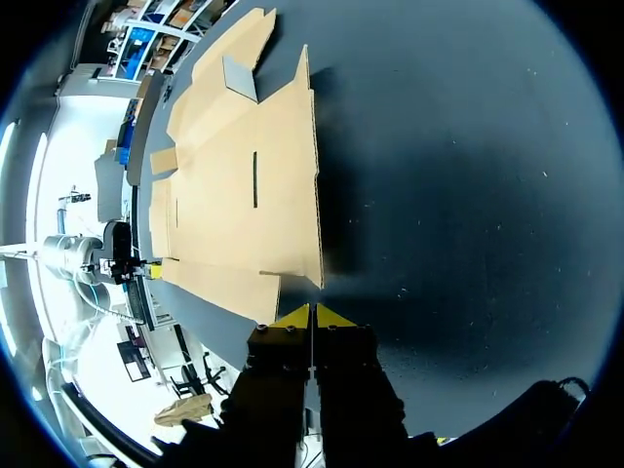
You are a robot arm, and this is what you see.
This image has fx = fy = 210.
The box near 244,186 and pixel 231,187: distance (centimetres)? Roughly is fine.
2

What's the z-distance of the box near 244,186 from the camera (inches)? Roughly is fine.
6

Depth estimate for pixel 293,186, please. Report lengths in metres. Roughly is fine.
0.13

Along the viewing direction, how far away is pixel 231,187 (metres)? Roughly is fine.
0.17

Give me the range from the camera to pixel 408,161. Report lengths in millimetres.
86

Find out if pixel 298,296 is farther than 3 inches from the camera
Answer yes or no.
yes

